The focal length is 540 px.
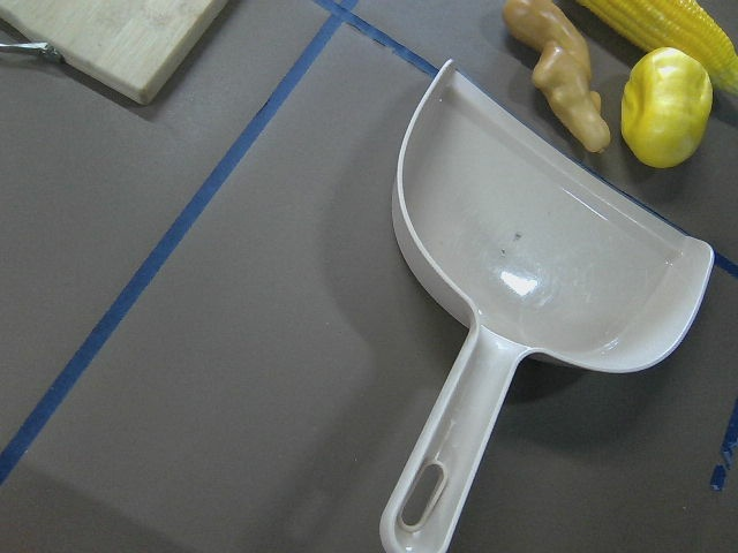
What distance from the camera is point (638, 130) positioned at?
388 millimetres

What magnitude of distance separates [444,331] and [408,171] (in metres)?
0.110

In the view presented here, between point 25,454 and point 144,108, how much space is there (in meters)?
0.214

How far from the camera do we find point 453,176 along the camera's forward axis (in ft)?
1.229

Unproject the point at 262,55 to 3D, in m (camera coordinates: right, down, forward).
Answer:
(-0.073, -0.153, 0.367)

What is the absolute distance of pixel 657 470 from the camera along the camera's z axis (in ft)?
1.170

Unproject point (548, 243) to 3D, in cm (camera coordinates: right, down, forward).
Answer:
(12.6, -2.5, 37.9)

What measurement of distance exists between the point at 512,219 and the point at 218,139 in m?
0.206

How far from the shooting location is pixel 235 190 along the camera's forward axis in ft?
1.122

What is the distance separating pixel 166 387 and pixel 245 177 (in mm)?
138

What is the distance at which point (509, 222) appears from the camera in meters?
0.376

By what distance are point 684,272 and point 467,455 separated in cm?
23.2

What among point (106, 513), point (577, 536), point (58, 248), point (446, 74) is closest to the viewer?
point (106, 513)

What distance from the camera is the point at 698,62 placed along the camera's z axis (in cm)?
38.3

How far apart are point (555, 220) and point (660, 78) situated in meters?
0.125

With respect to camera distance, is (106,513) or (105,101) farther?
(105,101)

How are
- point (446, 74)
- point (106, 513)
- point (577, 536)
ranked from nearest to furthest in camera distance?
point (106, 513) < point (577, 536) < point (446, 74)

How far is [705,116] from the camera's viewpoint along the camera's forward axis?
0.380 m

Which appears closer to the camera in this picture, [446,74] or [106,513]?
[106,513]

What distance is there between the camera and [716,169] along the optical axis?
0.425 m

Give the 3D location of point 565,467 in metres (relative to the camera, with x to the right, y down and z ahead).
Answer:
(0.126, 0.121, 0.345)

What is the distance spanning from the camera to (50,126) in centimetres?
32.8

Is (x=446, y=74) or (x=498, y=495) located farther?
(x=446, y=74)
